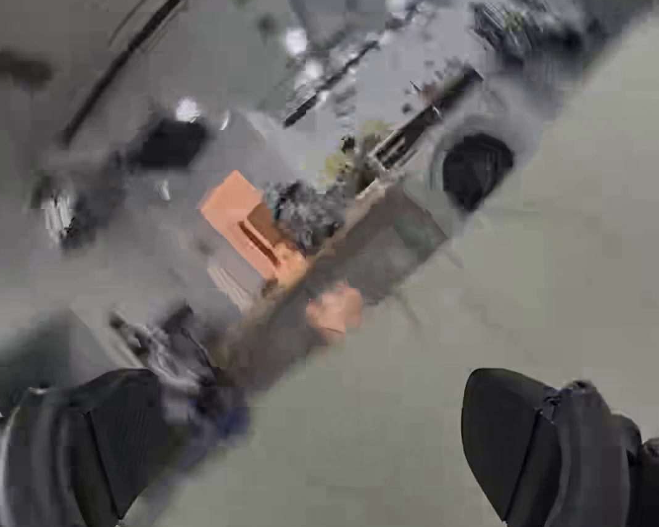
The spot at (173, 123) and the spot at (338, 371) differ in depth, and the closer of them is the spot at (338, 371).
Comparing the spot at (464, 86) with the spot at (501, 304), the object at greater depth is the spot at (464, 86).
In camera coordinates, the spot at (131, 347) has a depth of 3.37 meters.
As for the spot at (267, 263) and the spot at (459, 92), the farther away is the spot at (267, 263).
